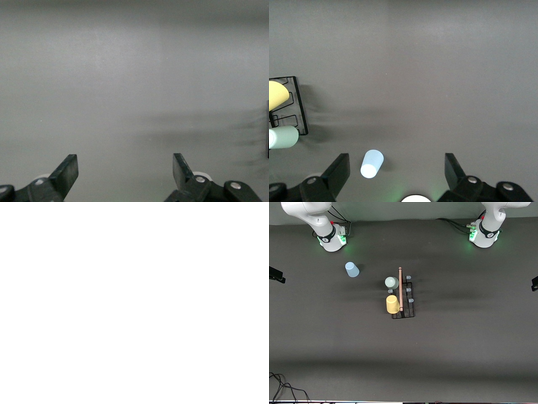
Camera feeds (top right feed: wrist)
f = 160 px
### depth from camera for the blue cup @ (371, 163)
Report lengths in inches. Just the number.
22

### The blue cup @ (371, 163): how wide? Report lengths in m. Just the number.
0.07

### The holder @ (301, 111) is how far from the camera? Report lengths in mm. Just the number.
609

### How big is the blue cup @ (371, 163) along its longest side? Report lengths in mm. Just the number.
103

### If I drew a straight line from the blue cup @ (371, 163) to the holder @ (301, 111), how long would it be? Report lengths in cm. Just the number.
33

